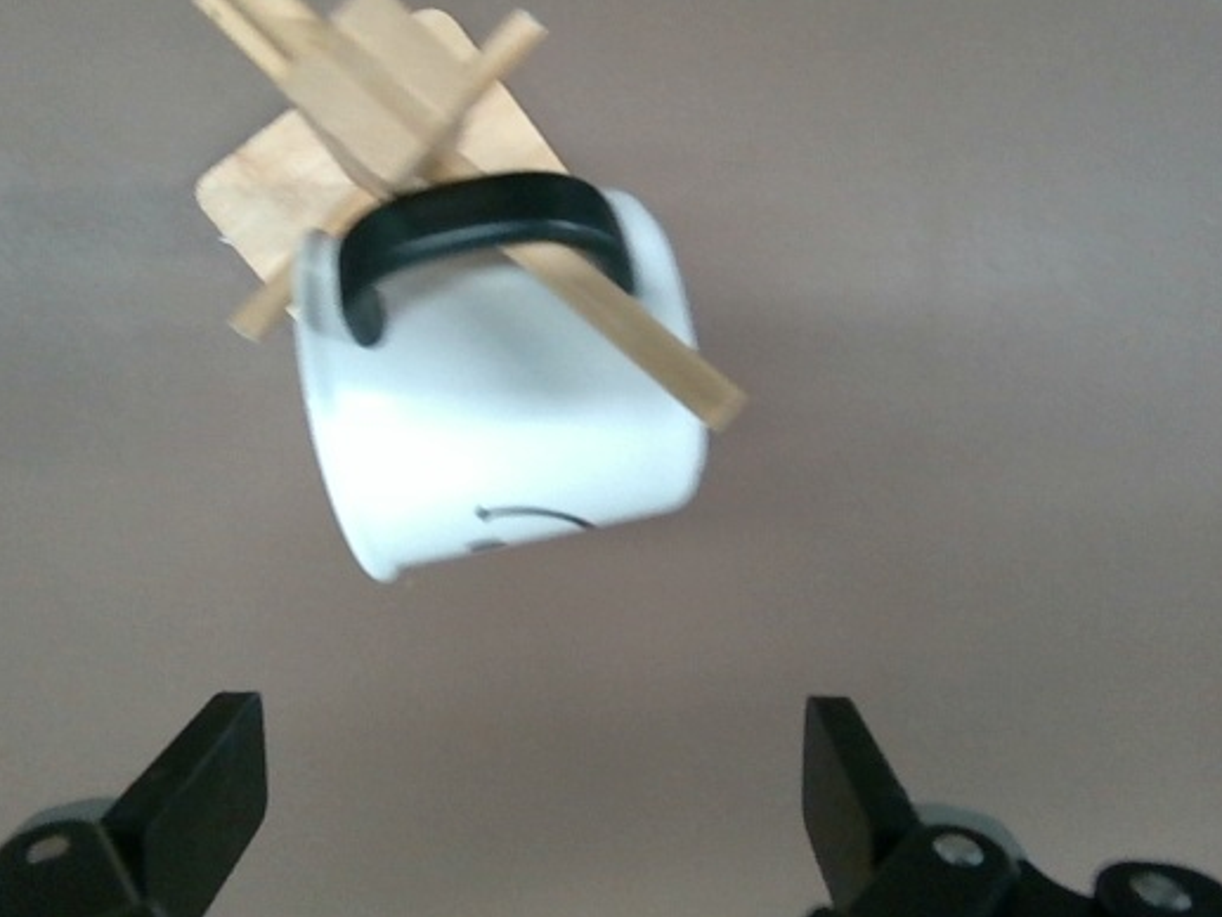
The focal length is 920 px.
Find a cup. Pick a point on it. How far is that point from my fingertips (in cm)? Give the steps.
Where the fingertips would meet: pixel (536, 746), depth ≈ 16.4 cm
Cup: pixel (478, 424), depth ≈ 22.0 cm
Ahead = object depth - fingertip depth = 22.0 - 16.4 = 5.6 cm
Right of the fingertips ≈ -1.7 cm
Down from the fingertips ≈ -5.6 cm
Straight-line distance = sqrt(ahead^2 + right^2 + down^2) = sqrt(5.6^2 + (-1.7)^2 + (-5.6)^2) = 8.1 cm
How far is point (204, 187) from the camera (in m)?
0.46
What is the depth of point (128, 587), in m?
0.48
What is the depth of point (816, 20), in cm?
51.4
